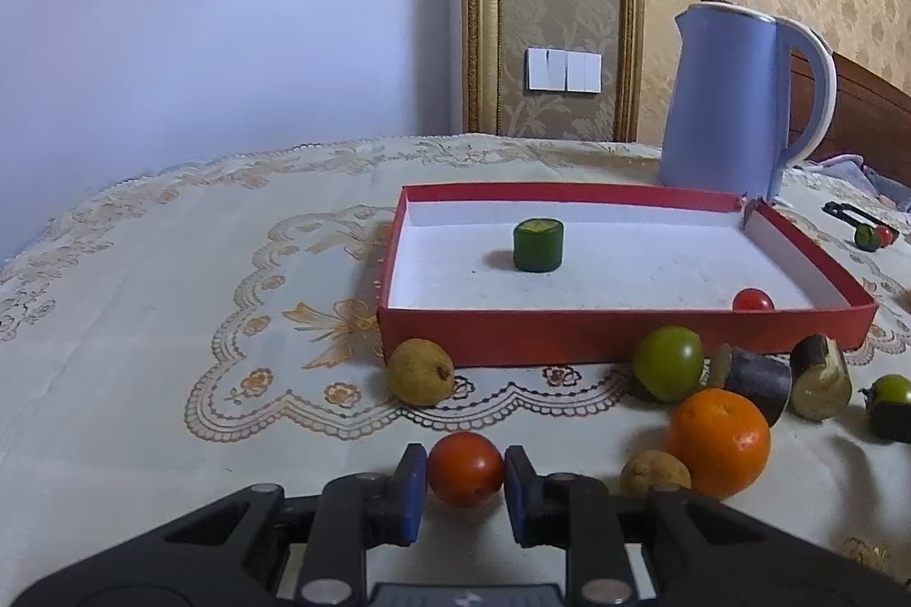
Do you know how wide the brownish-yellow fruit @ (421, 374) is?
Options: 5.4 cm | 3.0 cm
3.0 cm
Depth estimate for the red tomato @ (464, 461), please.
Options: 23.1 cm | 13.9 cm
13.9 cm
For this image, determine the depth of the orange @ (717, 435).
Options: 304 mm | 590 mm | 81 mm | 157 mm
157 mm
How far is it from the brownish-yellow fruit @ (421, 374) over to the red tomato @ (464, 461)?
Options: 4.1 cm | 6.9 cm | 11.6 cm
6.9 cm
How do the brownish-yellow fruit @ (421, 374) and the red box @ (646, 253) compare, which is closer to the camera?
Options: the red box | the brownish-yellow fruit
the brownish-yellow fruit
